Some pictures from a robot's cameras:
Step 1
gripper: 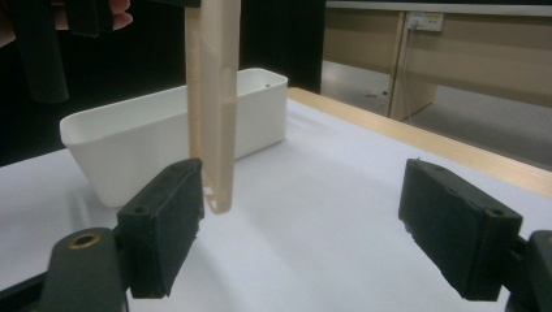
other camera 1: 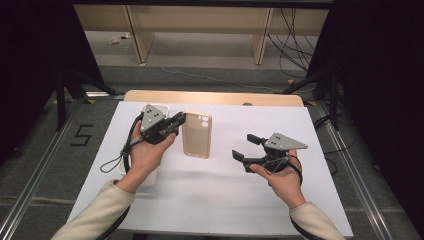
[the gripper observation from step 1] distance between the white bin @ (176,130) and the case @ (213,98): 15.9 centimeters
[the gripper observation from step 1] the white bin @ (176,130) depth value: 32.5 centimeters
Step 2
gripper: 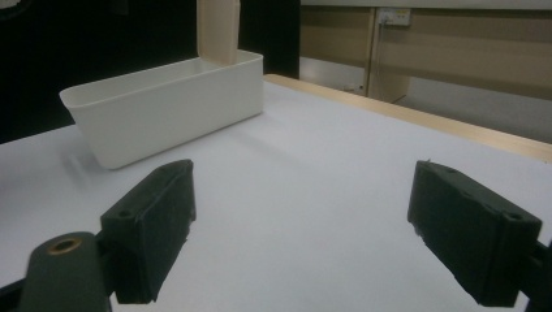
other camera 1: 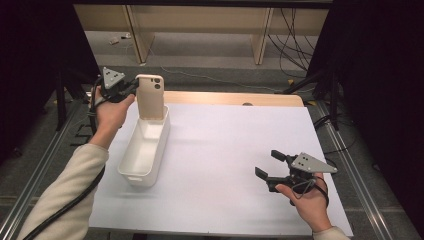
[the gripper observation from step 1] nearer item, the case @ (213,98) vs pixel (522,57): The case @ (213,98)
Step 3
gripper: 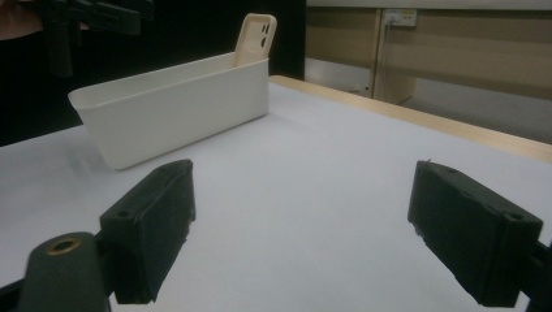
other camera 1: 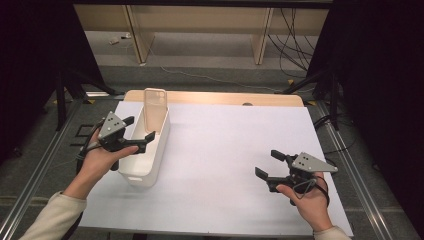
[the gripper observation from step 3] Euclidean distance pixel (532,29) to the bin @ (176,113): 154.2 centimeters
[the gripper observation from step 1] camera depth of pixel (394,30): 155.5 centimeters
